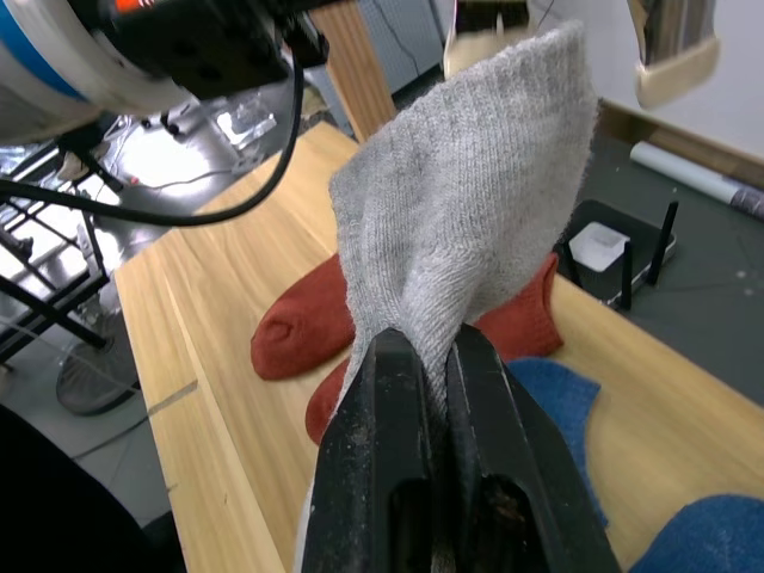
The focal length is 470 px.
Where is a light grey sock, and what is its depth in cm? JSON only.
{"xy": [455, 199], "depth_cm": 9.1}
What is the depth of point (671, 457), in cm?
22.3
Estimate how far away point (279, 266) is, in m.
0.418
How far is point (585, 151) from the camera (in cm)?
9.3
